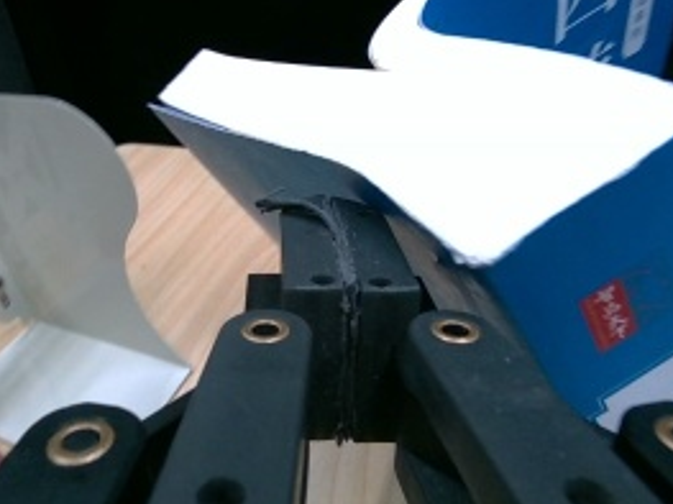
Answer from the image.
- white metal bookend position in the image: (19, 208)
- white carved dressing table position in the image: Can't see any white carved dressing table
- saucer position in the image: No saucer visible
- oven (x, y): Not visible
